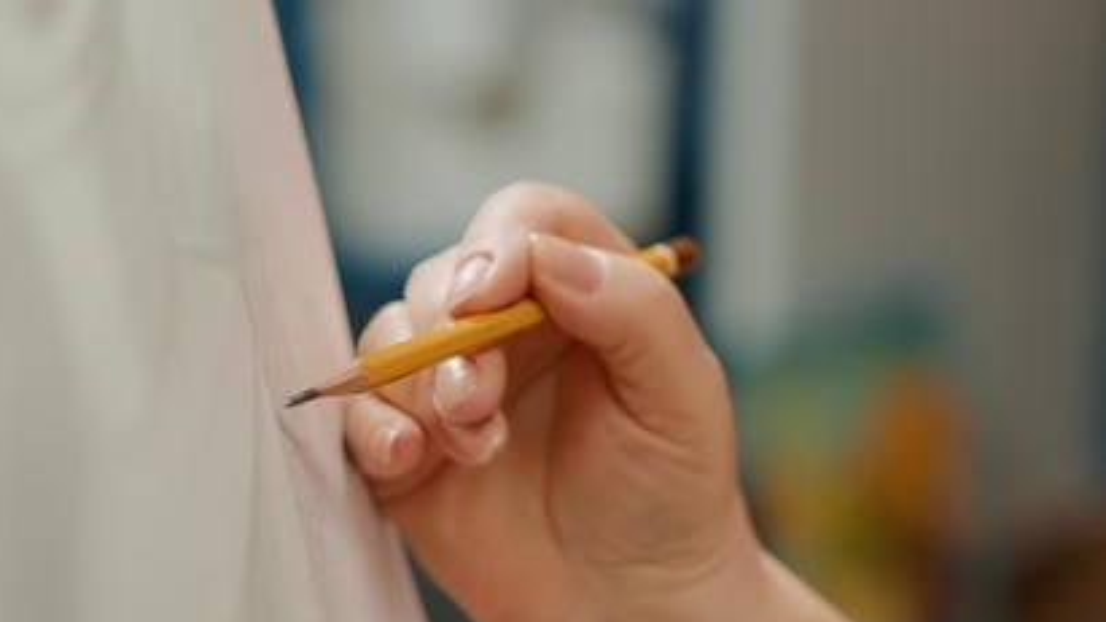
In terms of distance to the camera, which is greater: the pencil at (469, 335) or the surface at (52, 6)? pencil at (469, 335)
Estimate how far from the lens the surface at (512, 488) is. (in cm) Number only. 78.4
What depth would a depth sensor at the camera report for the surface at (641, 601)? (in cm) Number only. 79.2
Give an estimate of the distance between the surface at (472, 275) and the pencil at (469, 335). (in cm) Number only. 2.7
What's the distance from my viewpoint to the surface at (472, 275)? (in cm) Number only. 70.4
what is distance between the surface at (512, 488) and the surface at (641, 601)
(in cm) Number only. 5.3
